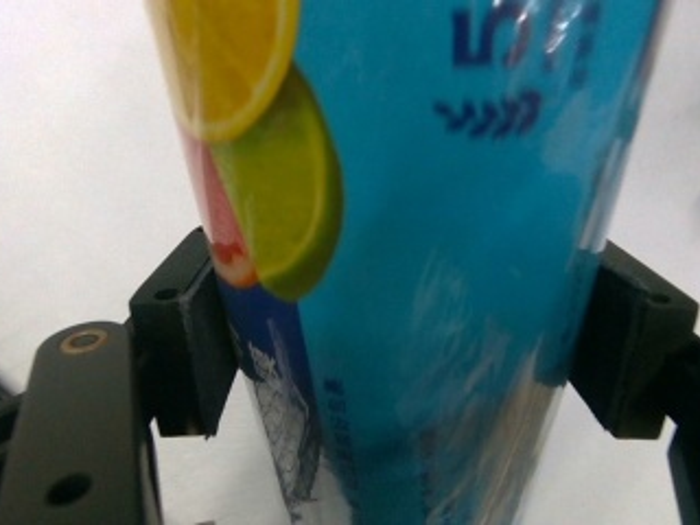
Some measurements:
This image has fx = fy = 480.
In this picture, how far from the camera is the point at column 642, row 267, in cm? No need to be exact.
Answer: 8
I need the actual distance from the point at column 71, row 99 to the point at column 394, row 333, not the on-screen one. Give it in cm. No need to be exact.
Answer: 21
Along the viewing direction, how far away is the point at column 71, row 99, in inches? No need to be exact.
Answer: 8
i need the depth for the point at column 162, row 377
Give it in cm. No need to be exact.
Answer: 8
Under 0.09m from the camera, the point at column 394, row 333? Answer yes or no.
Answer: Yes.
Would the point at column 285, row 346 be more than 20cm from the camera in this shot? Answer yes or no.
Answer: No.
